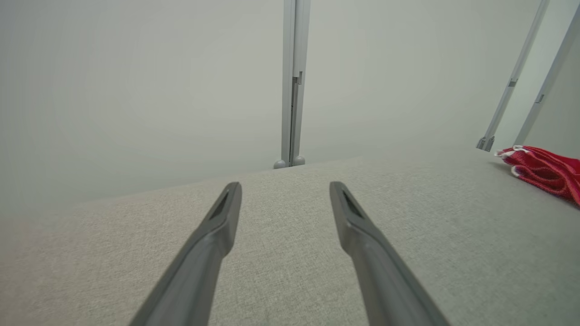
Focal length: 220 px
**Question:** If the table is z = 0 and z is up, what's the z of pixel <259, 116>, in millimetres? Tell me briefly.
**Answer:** Its height is 27 millimetres.

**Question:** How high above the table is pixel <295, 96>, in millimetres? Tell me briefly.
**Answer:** It's 78 millimetres up.

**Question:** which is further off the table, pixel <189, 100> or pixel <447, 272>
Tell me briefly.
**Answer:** It's pixel <189, 100>.

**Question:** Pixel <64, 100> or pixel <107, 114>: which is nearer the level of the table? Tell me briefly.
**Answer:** It's pixel <107, 114>.

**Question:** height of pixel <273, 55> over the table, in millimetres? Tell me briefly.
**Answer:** Its height is 183 millimetres.

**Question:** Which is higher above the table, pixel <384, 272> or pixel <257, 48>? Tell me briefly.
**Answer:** It's pixel <257, 48>.

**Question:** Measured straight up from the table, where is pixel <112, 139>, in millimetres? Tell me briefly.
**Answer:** Its height is 0 millimetres.

